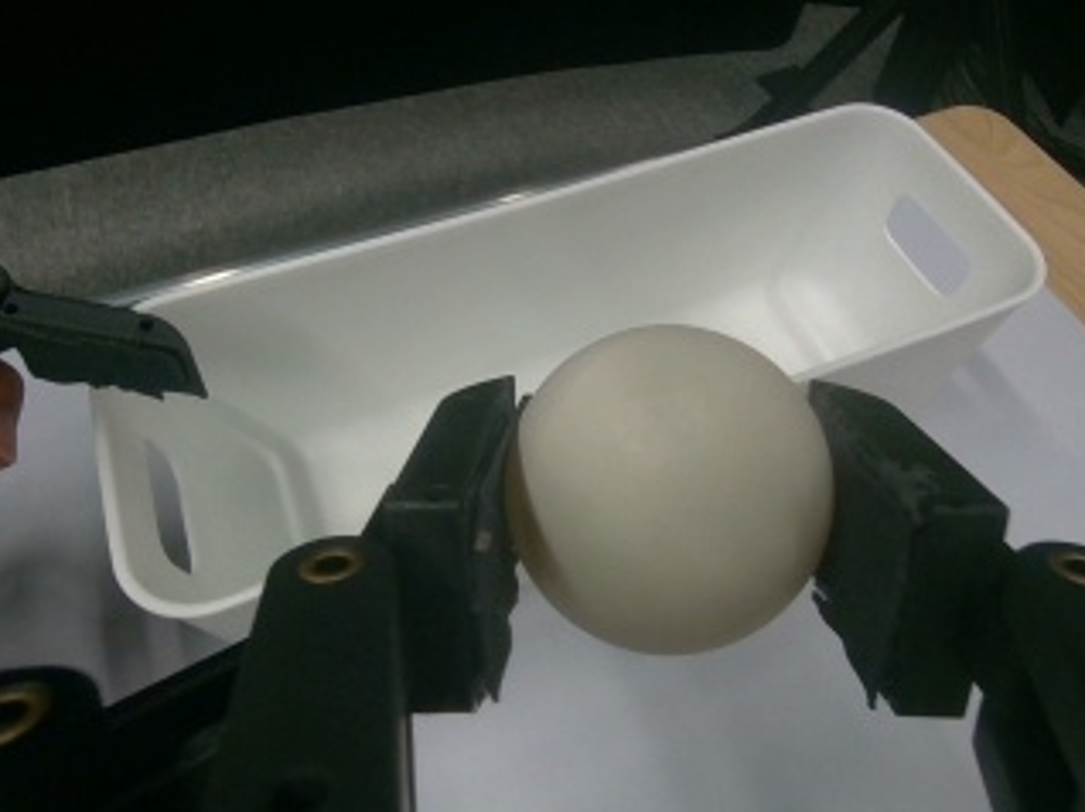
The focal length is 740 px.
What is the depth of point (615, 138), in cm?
136.2
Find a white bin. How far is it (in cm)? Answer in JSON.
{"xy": [810, 240], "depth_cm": 32.1}
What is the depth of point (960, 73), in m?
1.31
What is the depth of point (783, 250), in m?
0.33
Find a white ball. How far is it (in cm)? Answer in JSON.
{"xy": [670, 472], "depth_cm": 8.0}
